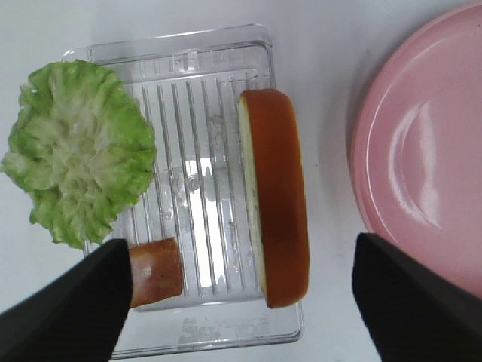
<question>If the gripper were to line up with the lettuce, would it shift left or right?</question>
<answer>left</answer>
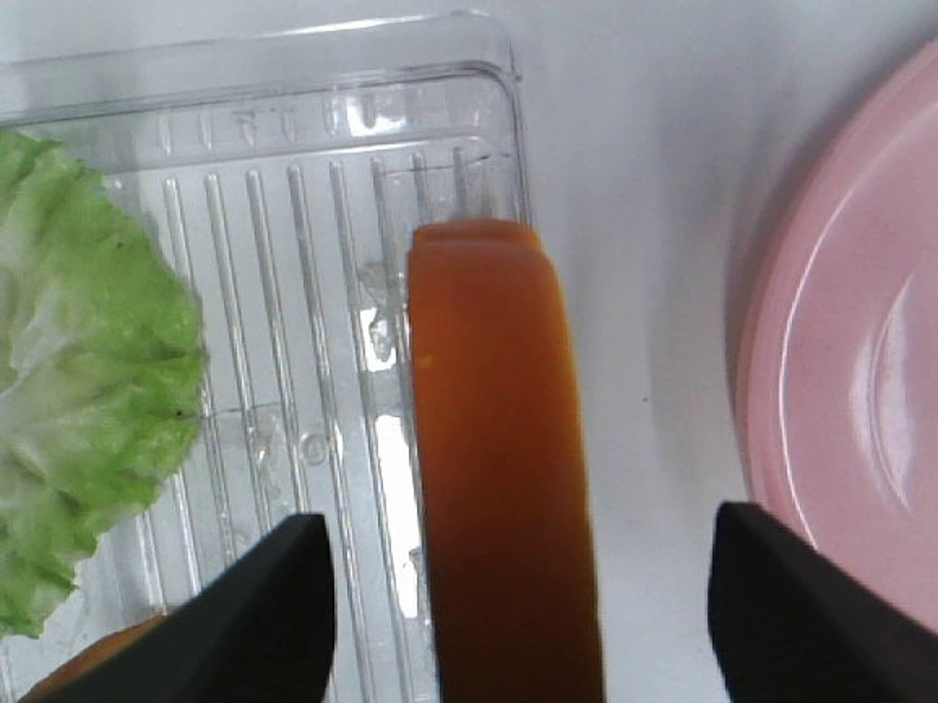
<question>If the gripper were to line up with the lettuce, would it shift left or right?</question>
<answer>left</answer>
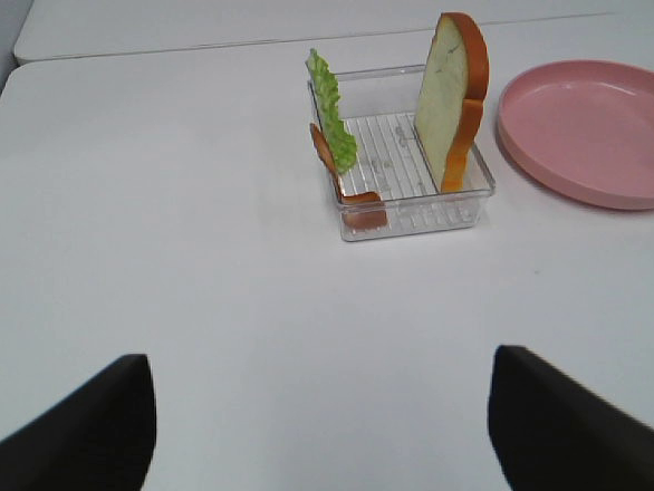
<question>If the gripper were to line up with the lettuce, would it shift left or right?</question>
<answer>right</answer>
